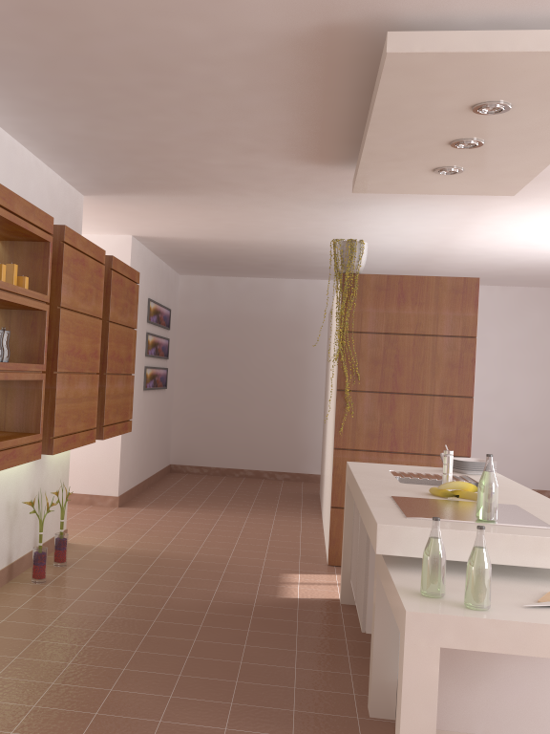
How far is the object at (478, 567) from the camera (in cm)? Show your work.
Edges: (479, 524), (477, 610)
True span ~ 24.1 cm
Span in the image = sqrt((479 - 477)**2 + (610 - 524)**2) = 86 px
Focal length ~ 850 px
Distance = focal length * true span / span in the image = 850 * 24.1 / 86 = 238.2 cm
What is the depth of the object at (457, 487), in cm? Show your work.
Edges: (432, 488), (477, 490)
True span ~ 18.7 cm
Span in the image = sqrt((477 - 432)**2 + (490 - 488)**2) = 45 px
Distance = focal length * true span / span in the image = 850 * 18.7 / 45 = 353.2 cm
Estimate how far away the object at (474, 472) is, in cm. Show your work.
Edges: (453, 471), (500, 471)
True span ~ 25.9 cm
Span in the image = 500 - 453 = 47 px
Distance = focal length * true span / span in the image = 850 * 25.9 / 47 = 468.4 cm
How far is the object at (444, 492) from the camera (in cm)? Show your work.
Edges: (429, 491), (458, 494)
True span ~ 12.5 cm
Span in the image = sqrt((458 - 429)**2 + (494 - 491)**2) = 29 px
Distance = focal length * true span / span in the image = 850 * 12.5 / 29 = 366.4 cm
